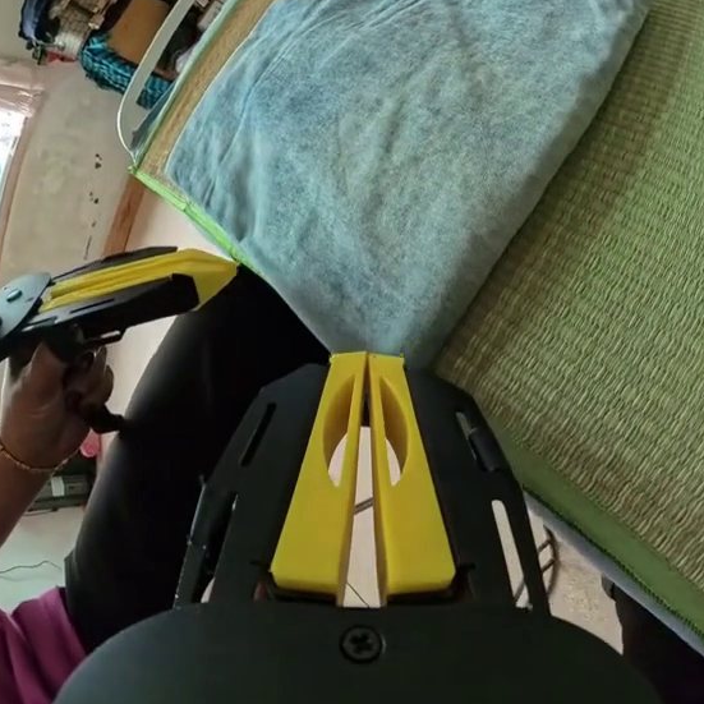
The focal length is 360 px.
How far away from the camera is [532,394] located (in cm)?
16.6

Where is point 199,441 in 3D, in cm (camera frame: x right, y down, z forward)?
(-12.8, 7.3, 27.9)

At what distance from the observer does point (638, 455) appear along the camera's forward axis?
0.131 m

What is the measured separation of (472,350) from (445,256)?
0.174 ft

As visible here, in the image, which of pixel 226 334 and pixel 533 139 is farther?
pixel 226 334

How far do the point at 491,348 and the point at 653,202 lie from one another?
0.122 meters

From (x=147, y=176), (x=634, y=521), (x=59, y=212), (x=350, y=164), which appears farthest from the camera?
(x=59, y=212)

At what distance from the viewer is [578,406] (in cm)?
15.2

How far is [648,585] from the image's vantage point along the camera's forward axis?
0.112m

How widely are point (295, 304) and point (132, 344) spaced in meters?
2.564

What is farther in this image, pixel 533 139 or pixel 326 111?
pixel 326 111

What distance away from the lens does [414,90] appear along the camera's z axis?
188 mm

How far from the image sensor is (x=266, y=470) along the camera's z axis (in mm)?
77

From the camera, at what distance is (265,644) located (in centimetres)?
4.2

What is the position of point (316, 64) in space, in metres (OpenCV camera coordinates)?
(-0.030, -0.227, 0.232)

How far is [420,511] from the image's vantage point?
0.069m

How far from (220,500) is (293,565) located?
0.023 meters

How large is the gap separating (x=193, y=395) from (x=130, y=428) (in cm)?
7.4

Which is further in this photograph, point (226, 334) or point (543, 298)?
point (226, 334)

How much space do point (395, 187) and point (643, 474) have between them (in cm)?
20.1

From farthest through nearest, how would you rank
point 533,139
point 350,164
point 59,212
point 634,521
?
point 59,212
point 350,164
point 533,139
point 634,521

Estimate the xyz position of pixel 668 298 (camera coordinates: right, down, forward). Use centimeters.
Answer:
(15.3, -2.8, 13.1)

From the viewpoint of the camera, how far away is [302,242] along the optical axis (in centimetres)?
24.2
